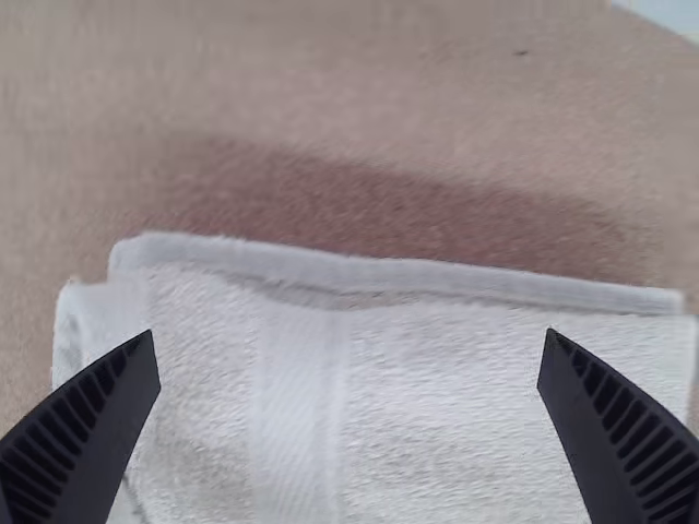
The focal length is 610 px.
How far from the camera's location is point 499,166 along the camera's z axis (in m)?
0.212

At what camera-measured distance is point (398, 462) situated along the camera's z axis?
0.673 feet

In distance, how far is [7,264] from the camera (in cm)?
19.8

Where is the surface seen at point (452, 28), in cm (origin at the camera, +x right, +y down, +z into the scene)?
(3.7, -9.7, 21.6)

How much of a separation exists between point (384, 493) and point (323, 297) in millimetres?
74

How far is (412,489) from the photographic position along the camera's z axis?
8.06 inches

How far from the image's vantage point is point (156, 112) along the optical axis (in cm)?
20.7

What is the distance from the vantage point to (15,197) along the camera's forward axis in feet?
0.656

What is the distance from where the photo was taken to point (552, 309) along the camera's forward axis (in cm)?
21.3

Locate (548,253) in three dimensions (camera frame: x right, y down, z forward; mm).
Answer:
(70, -8, 212)

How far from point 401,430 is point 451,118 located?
0.374 feet

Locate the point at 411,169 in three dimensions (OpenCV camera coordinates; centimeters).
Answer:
(1.9, -3.7, 20.9)

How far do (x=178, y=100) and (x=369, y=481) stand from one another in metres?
0.156

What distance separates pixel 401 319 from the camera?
0.209m

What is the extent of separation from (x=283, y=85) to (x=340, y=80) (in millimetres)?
21

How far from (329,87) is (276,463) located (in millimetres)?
136

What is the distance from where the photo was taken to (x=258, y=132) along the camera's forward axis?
207 mm

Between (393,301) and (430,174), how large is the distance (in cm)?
4.7
